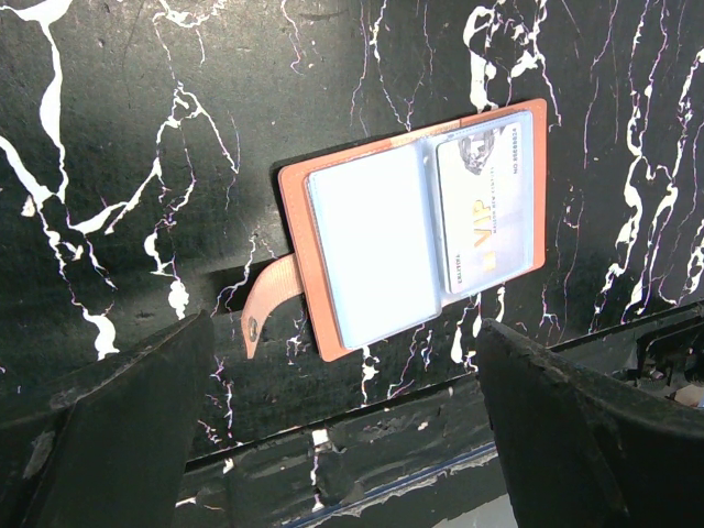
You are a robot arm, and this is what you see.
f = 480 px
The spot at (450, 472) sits 33.3 cm from the camera.
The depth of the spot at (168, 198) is 19.6 cm.
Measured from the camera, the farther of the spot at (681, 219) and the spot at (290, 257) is the spot at (681, 219).
